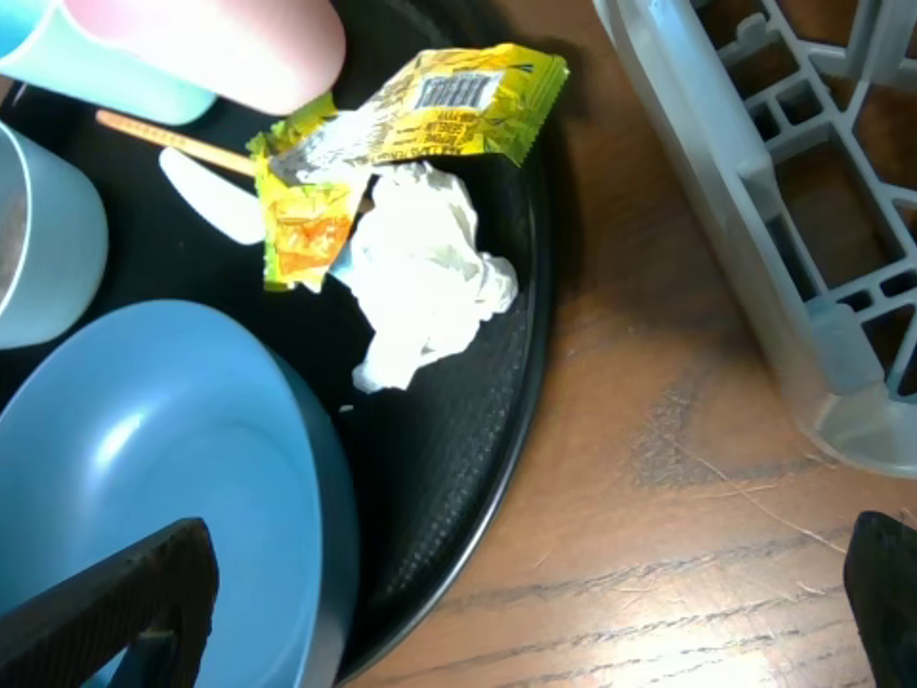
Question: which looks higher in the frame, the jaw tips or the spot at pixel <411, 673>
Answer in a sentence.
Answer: The jaw tips are higher in the frame.

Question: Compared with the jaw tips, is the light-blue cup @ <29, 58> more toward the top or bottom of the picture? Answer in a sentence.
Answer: The light-blue cup @ <29, 58> is nearer the top of the picture than the jaw tips.

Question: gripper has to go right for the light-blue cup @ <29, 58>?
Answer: No.

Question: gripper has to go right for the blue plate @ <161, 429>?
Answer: No.

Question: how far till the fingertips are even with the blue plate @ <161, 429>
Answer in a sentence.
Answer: The fingertips would draw even with the blue plate @ <161, 429> after a forward move of 6 in.

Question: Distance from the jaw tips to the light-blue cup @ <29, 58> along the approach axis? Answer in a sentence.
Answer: Depth-wise, along the approach, the light-blue cup @ <29, 58> lies in front of the fingers by 7 in.

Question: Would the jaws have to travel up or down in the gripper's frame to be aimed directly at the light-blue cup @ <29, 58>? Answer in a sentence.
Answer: In the tool frame, the vertical direction toward the light-blue cup @ <29, 58> is up.

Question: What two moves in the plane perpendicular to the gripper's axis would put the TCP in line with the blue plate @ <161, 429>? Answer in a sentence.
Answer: Aligning the claw with the blue plate @ <161, 429> in the gripper's own frame takes 7 in to the left and 3 in down.

